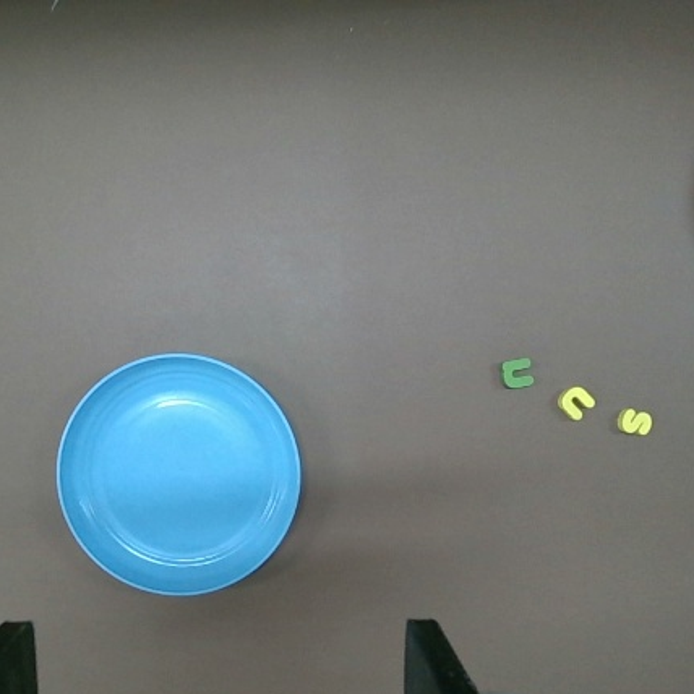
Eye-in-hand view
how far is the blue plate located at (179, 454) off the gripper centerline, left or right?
5.9 cm to the left, approximately.
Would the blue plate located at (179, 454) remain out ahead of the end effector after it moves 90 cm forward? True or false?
false
